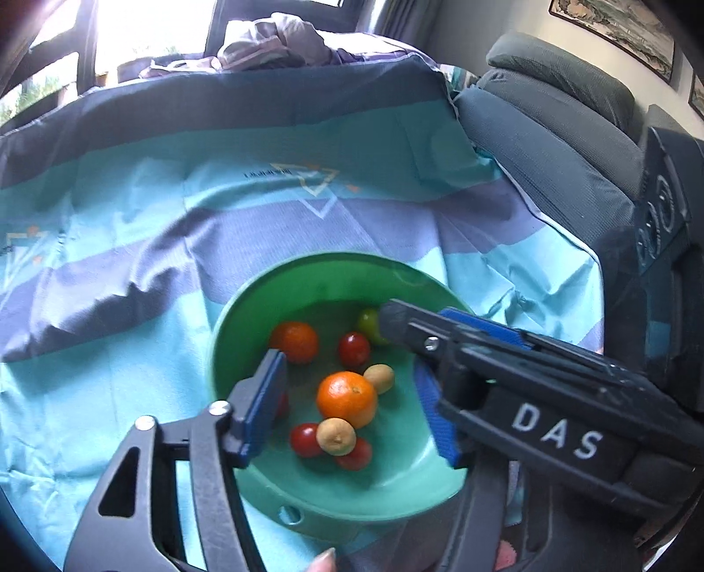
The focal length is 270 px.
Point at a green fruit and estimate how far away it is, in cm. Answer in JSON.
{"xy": [368, 324], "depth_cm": 24.2}
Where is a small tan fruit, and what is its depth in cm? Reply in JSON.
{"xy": [335, 435], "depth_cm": 15.3}
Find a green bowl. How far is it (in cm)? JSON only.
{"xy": [321, 501], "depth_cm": 13.7}
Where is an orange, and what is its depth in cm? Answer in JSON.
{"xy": [346, 396], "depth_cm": 17.8}
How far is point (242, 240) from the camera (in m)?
0.318
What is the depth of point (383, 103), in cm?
49.9
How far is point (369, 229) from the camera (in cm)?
40.1
